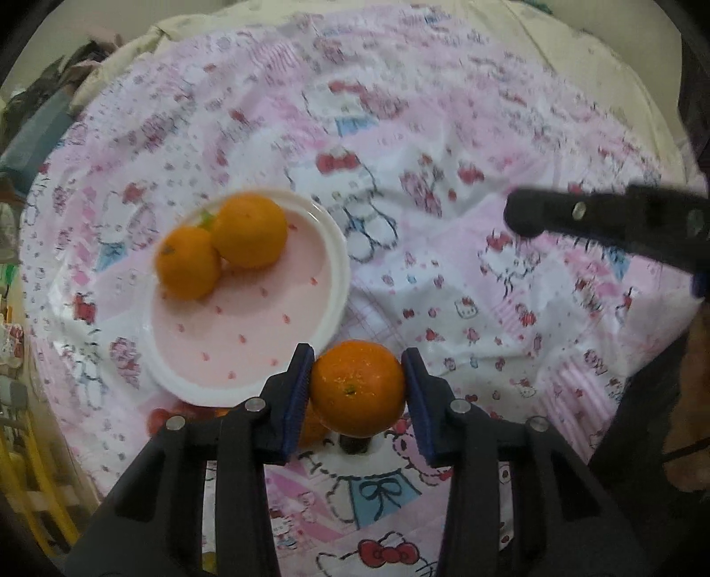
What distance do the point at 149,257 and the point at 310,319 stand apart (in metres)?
0.188

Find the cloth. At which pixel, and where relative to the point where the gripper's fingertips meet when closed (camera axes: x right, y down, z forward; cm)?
[444,133], offset (9.8, -20.4, 13.2)

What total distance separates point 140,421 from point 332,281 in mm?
216

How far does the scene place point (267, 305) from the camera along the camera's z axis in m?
0.216

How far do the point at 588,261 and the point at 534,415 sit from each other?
166mm

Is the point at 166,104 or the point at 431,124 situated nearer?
the point at 431,124

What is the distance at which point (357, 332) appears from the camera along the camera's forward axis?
0.203 metres

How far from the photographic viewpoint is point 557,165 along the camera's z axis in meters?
0.253

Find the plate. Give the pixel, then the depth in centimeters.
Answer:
[340,266], 20.3 centimeters

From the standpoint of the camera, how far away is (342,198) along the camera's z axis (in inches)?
9.47

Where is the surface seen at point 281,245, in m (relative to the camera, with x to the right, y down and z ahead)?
(-0.061, -0.032, 0.216)

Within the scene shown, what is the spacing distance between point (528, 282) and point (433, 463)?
7.80 inches

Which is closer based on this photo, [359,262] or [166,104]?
[359,262]

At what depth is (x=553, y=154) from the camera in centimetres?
25.8

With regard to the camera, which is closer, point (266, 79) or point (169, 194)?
point (169, 194)

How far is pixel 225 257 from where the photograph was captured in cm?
20.2

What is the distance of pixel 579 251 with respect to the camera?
0.701ft

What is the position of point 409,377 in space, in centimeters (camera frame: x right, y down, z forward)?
(2.0, 3.5, 10.0)

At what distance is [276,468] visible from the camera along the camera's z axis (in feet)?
0.544
